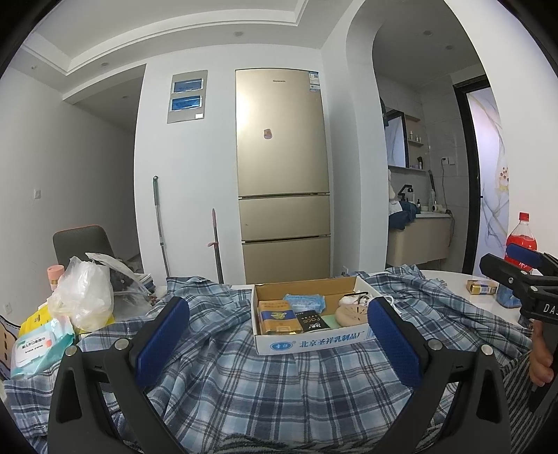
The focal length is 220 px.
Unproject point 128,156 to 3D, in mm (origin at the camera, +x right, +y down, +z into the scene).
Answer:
(-2646, -1397, 2903)

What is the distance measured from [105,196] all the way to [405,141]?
392.9 cm

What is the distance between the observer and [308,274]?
1276mm

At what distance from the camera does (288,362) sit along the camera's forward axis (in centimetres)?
26.4

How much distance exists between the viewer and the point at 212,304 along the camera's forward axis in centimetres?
41.5

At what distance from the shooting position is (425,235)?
1426mm

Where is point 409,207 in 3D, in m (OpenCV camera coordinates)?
(0.958, -0.207, 1.360)

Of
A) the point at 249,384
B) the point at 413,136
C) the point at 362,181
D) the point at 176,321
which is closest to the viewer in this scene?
the point at 176,321

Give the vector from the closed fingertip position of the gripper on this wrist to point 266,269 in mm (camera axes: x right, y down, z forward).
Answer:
(-71, 160, 1103)

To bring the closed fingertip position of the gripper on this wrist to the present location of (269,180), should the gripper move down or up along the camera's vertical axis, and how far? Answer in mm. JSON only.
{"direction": "up", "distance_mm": 336}

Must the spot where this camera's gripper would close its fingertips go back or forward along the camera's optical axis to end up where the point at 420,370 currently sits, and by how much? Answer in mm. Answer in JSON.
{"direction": "back", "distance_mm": 78}

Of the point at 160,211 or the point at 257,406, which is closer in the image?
the point at 257,406

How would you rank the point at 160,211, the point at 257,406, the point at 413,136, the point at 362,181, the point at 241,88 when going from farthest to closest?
the point at 413,136 → the point at 160,211 → the point at 362,181 → the point at 241,88 → the point at 257,406

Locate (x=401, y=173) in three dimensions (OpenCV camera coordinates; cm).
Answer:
(120.0, -60.7, 178.3)

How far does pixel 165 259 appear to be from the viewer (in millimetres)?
1608

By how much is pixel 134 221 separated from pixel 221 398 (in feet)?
12.863

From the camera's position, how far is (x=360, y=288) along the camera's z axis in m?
0.441

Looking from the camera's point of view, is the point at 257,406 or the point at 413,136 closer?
the point at 257,406

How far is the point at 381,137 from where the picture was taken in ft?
4.181

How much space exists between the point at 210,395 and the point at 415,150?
2419mm

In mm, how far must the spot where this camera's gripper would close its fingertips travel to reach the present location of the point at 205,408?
177

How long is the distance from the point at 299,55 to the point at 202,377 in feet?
7.461

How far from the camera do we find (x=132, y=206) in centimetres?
312.3

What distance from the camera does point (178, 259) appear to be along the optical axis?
163.8 centimetres

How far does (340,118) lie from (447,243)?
1.441 m

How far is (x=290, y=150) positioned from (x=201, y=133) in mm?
845

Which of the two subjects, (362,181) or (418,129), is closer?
(362,181)
